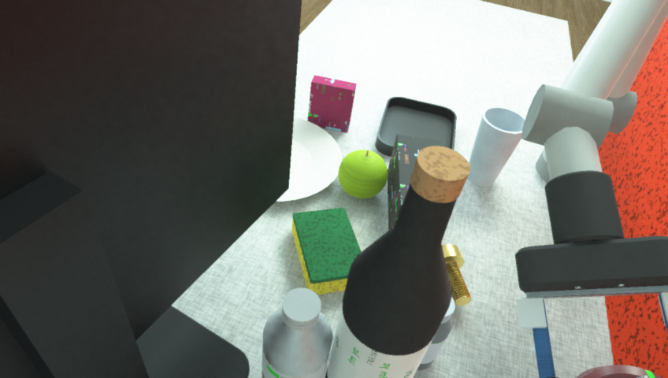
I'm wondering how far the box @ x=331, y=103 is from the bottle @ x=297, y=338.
Going straight from the bottle @ x=297, y=338 to the box @ x=331, y=103 covers 46.3 cm.
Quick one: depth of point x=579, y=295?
From the viewpoint of this photo, point x=579, y=295 is 43.0 cm away.
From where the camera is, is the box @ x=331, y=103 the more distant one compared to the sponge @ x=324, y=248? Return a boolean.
true
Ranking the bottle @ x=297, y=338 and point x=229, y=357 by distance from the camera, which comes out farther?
Of the bottle @ x=297, y=338 and point x=229, y=357, the camera is farther from point x=229, y=357.
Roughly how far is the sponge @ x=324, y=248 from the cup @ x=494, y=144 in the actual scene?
The straight-line distance between the sponge @ x=324, y=248 and the cup @ x=494, y=144 is 29.3 cm.
